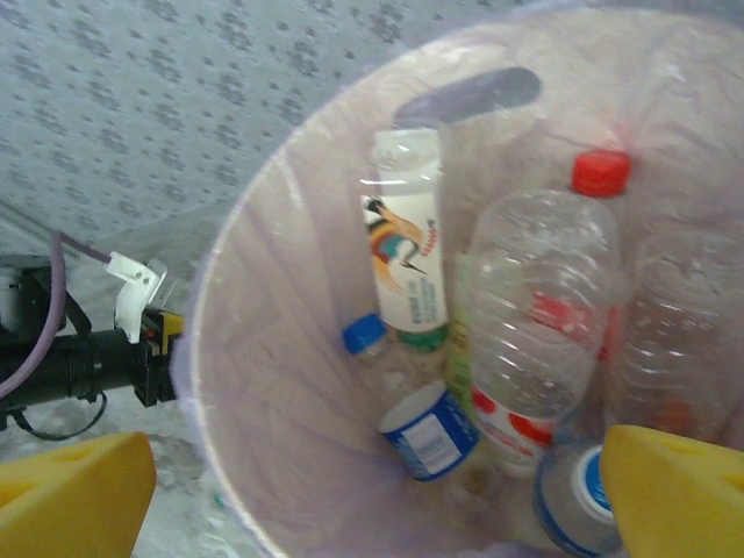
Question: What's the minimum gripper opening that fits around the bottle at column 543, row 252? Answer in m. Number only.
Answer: 0.064

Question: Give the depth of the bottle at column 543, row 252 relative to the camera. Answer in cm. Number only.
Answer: 19.3

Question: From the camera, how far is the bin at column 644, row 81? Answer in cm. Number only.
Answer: 21.8

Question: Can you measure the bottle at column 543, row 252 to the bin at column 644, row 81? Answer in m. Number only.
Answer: 0.107

